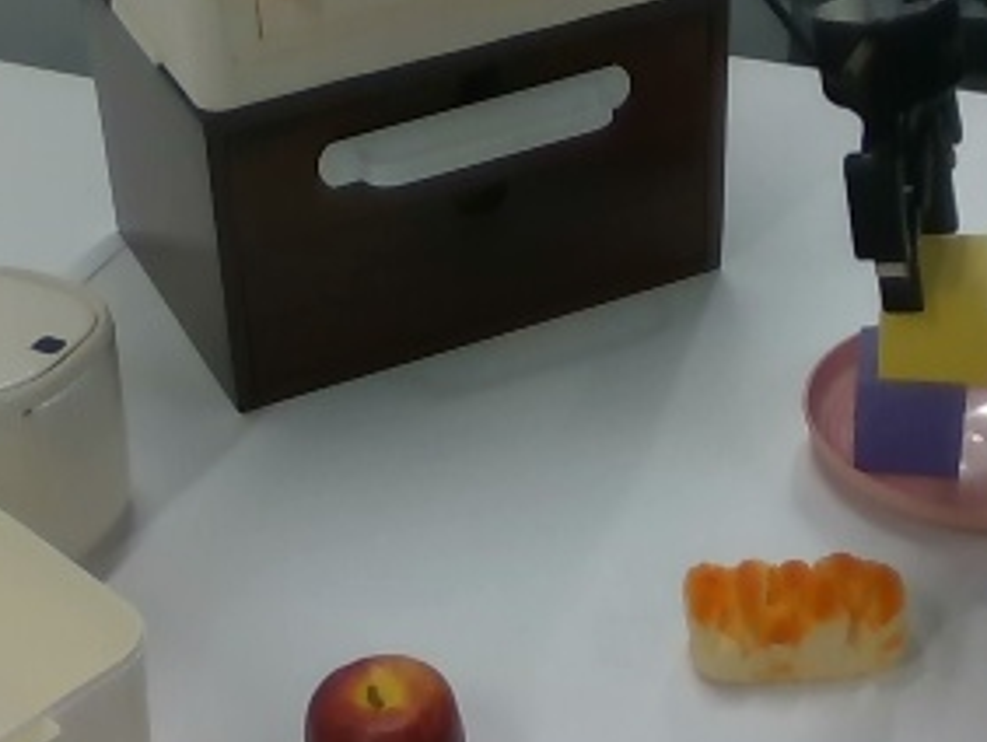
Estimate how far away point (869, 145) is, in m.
1.126
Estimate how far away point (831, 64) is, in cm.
112.7
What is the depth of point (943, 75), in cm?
110.9
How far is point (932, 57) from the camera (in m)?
1.104
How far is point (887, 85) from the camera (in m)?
1.109
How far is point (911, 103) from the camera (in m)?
1.112
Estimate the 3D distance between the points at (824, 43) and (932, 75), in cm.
5.8
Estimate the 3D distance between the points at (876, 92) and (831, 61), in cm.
3.0
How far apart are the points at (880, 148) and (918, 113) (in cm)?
4.6
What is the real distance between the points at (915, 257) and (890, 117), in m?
0.078
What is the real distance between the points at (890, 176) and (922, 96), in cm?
4.8
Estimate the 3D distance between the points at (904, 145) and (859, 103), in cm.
3.2
